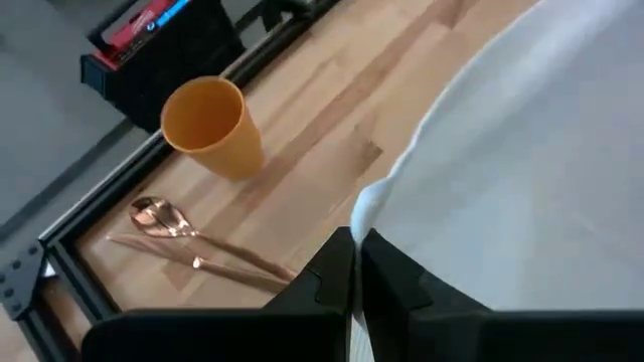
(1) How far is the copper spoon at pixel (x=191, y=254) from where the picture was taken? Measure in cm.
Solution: 35.5 cm
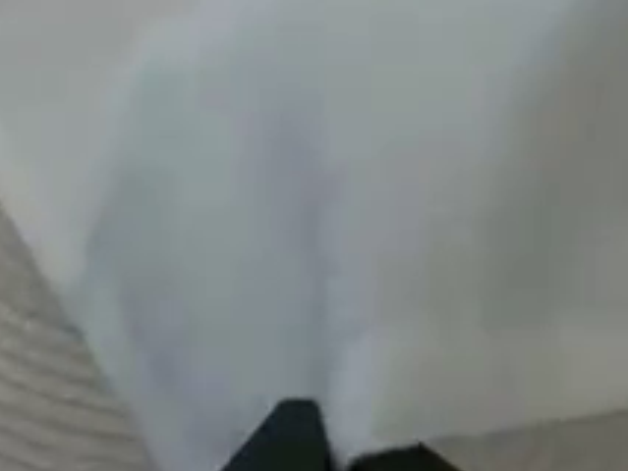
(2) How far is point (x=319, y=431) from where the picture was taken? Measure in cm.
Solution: 9.5 cm
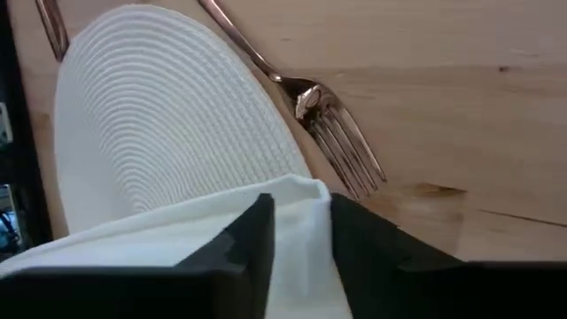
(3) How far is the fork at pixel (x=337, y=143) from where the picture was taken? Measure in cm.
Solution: 13.8 cm
